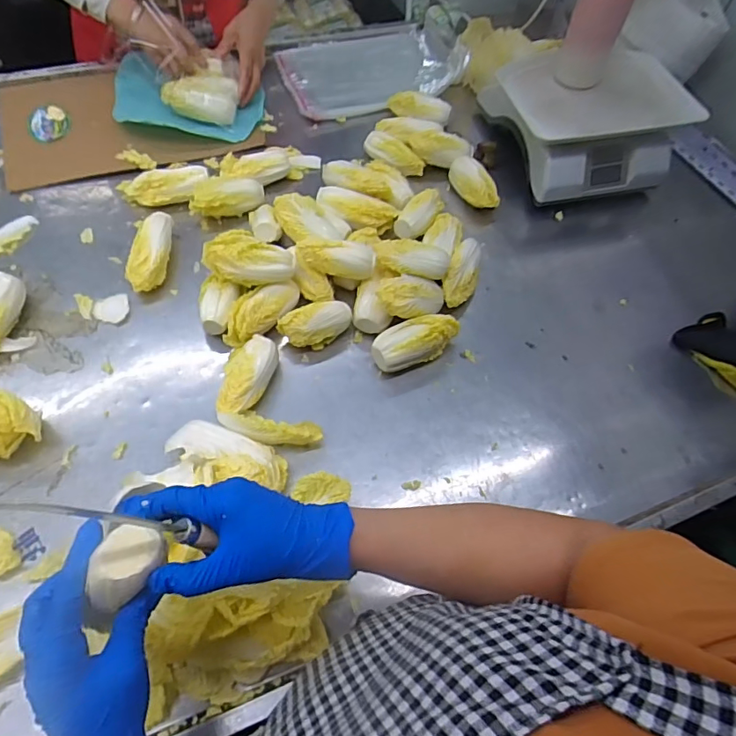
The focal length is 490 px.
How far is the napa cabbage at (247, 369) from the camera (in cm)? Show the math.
Edge pixels: (265, 336), (227, 413)
True size ≈ 10.8 cm
Size in pixels = √((265 − 227)² + (413 − 336)²) = 86 px
Depth = focal length × true size ÷ size in pixels = 490 × 10.8 ÷ 86 = 61.5 cm
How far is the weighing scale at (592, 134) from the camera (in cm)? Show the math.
Edge pixels: (483, 112), (708, 112)
True size ≈ 38.3 cm
Size in pixels = 708 − 483 = 225 px
Depth = focal length × true size ÷ size in pixels = 490 × 38.3 ÷ 225 = 83.4 cm
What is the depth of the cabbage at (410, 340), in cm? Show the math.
Edge pixels: (372, 356), (460, 326)
True size ≈ 12.4 cm
Size in pixels = √((460 − 372)² + (356 − 326)²) = 93 px
Depth = focal length × true size ÷ size in pixels = 490 × 12.4 ÷ 93 = 65.3 cm
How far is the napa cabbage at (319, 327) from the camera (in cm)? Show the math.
Edge pixels: (285, 339), (349, 306)
True size ≈ 9.7 cm
Size in pixels = √((349 − 285)² + (339 − 306)²) = 72 px
Depth = focal length × true size ÷ size in pixels = 490 × 9.7 ÷ 72 = 66.0 cm
